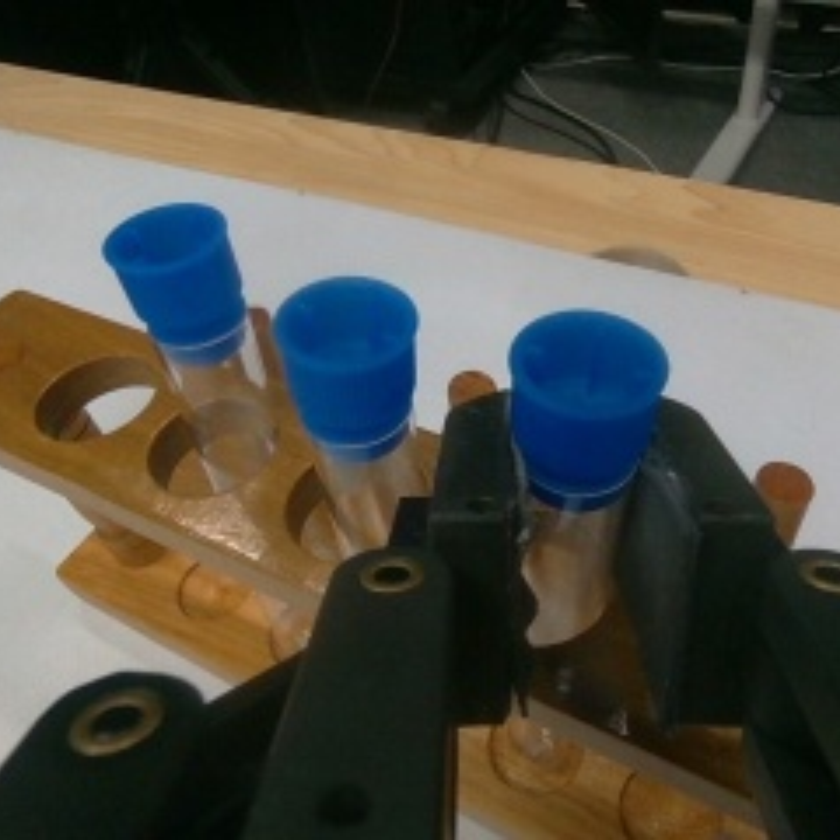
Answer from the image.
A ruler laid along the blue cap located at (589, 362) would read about 0.02 metres.
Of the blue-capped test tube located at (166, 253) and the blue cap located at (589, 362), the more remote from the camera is the blue-capped test tube.
